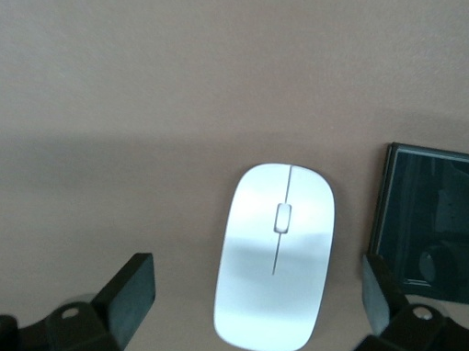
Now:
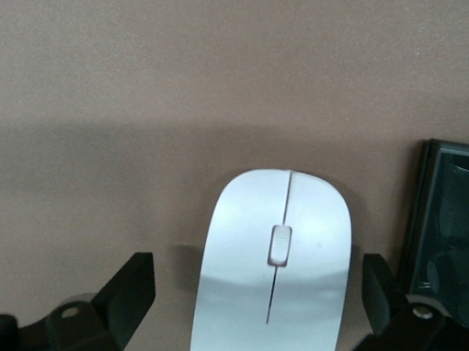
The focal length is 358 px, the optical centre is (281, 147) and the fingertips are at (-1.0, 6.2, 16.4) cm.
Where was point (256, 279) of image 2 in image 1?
[265, 243]
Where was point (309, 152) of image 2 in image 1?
[304, 151]
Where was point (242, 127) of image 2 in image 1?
[254, 132]
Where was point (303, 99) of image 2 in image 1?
[300, 112]
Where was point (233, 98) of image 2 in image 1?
[247, 111]
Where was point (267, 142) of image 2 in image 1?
[272, 144]
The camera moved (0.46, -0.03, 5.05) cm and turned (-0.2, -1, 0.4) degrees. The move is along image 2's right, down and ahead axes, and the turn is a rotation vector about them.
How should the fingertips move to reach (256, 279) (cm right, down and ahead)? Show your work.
Match in image 1: (265, 243)
Lens distortion: small
With the camera's turn undone = (265, 243) rotated by (0.2, 1, -0.4) degrees = (272, 242)
Parallax in y = 242 - 279 = -37 px
Pixels from centre = 242 - 147 = 95 px
Depth = (focal length × move down - pixels from centre × move ahead) / parallax = (358 × (-0.03) - 95 × 5.05) / (-37) = (-10.74 - 479.75) / (-37) = -490.49 / (-37) = 13.3 cm
Right of the camera = (x - centre x) × depth / focal length = (256 - 281) × 13.3 / 358 = -0.9 cm
Down from the camera = (y - centre y) × depth / focal length = (279 - 147) × 13.3 / 358 = 4.9 cm
Offset = (right, down, depth) - fingertips = (-0.9, 4.9, 13.3) - (-1.0, 6.2, 16.4) = (0.1, -1.3, -3.1) cm
Between the fingers? maybe
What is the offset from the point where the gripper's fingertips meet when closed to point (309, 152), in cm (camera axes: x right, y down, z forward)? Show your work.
Match in image 1: (304, 151)
Lens distortion: small
With the camera's turn undone = (304, 151) rotated by (0.2, 1, -0.4) degrees = (310, 150)
Parallax in y = 150 - 152 = -2 px, too small to triangulate
Estimated depth ≈ 14.7 cm
Right of the camera = (x - centre x) × depth / focal length = (309 - 281) × 14.7 / 358 = 1.1 cm
Down from the camera = (y - centre y) × depth / focal length = (152 - 147) × 14.7 / 358 = 0.2 cm
Offset = (right, down, depth) - fingertips = (1.1, 0.2, 14.7) - (-1.0, 6.2, 16.4) = (2.1, -6.0, -1.7) cm
Between the fingers? no
